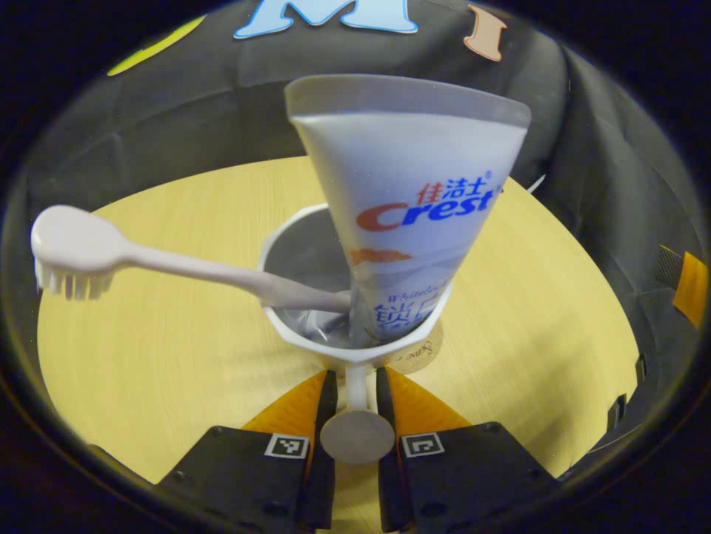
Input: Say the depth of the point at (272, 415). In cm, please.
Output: That's 8.1 cm.
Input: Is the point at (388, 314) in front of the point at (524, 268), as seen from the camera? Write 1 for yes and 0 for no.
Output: 1
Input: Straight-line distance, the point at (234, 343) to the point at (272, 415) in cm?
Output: Roughly 13.3 cm.
